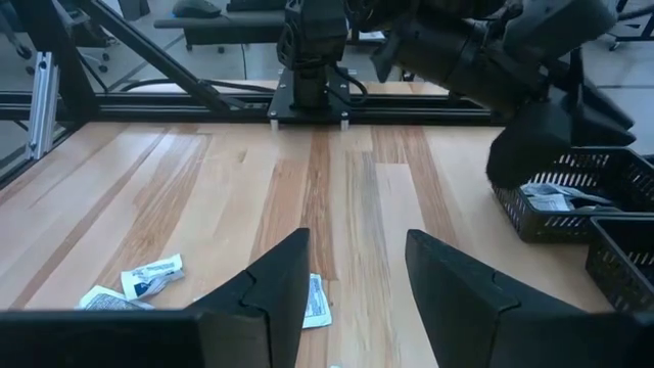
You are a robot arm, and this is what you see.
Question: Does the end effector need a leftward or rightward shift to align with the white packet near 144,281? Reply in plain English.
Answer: Horizontally, the white packet near 144,281 is offset from the gripper to the left.

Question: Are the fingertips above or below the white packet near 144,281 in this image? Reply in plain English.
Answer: In the image, the fingertips are above the white packet near 144,281.

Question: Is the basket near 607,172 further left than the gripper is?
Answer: no

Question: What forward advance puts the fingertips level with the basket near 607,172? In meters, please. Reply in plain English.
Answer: In the pointing direction, the distance still to close between the jaws and the basket near 607,172 is 0.265m.

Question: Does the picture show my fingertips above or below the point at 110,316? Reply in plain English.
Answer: The fingertips appear above the point at 110,316 in the picture.

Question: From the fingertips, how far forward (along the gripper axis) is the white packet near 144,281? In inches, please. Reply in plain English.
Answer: Moving straight along its axis, the tool tip reaches the level of the white packet near 144,281 after 5.6in.

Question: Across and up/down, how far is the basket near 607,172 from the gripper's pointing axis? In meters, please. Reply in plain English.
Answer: In the gripper frame, pointing the fingers straight at the basket near 607,172 calls for a shift of 0.314m right and 0.063m down.

